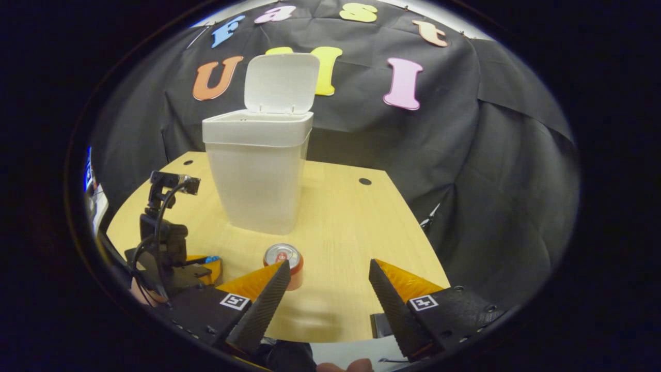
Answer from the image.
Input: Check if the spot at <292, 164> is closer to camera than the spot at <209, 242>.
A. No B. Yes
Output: B
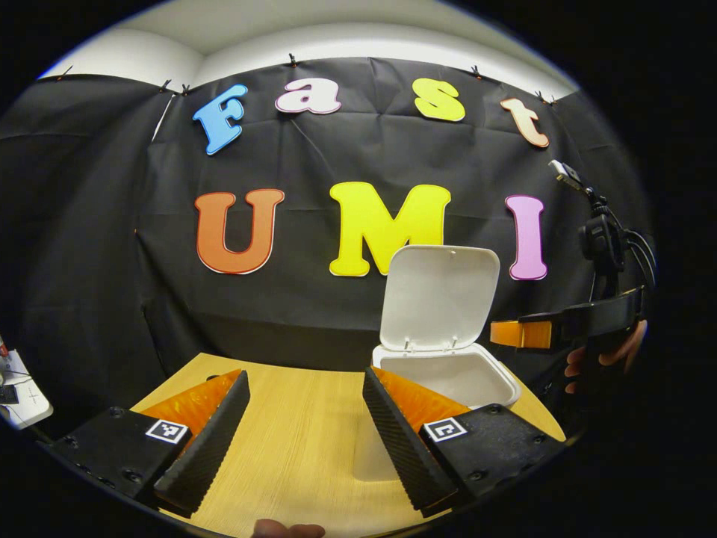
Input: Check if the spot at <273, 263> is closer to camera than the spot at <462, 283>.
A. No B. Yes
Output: A
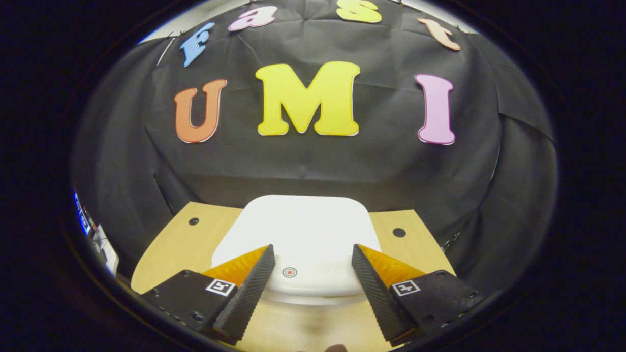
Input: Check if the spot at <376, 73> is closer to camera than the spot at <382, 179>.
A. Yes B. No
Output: A
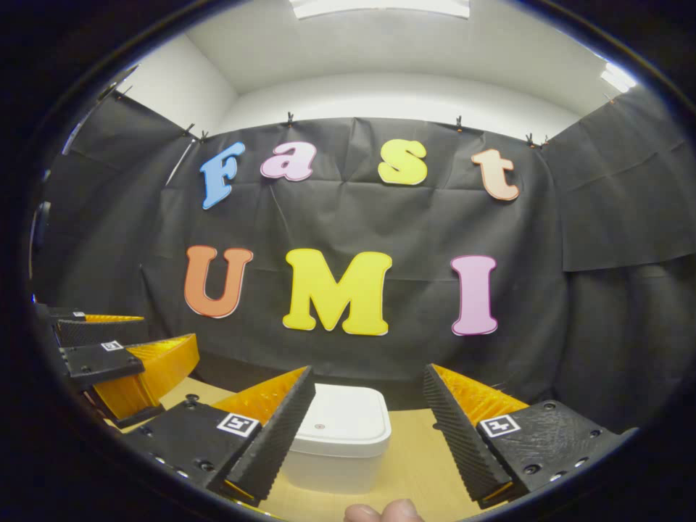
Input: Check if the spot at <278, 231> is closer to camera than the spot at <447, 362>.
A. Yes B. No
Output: B
